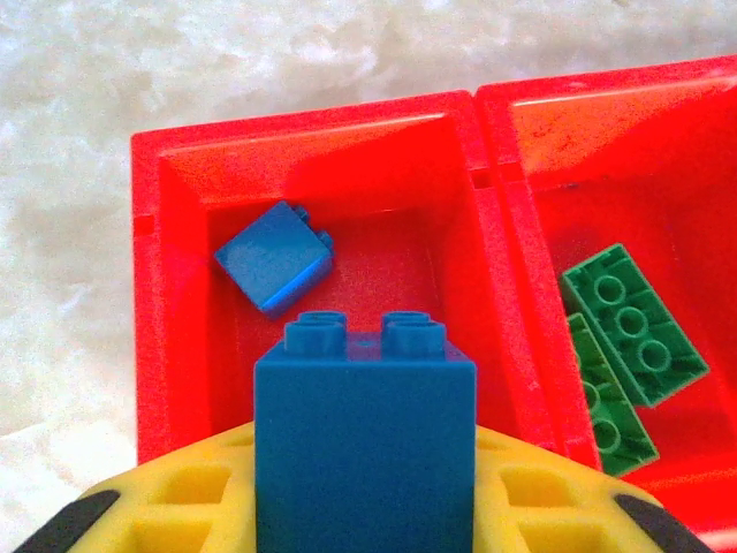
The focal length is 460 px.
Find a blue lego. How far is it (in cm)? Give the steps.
Pixel: (364, 415)
Endpoints: (256, 432), (475, 432)
Size in pixels = 475 − 256 = 219 px
Physical size ≈ 3.1 cm
Depth = focal length × physical size ÷ size in pixels = 460 × 3.1 ÷ 219 = 6.5 cm
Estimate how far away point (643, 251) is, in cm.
22.2
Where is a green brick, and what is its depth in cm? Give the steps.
Pixel: (653, 360)
Endpoints: (585, 261), (675, 392)
Size in pixels = √((675 − 585)² + (392 − 261)²) = 159 px
Physical size ≈ 6.4 cm
Depth = focal length × physical size ÷ size in pixels = 460 × 6.4 ÷ 159 = 18.5 cm
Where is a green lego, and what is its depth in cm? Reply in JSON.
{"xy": [625, 446], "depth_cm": 18.5}
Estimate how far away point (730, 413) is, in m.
0.20
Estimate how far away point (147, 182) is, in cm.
15.0
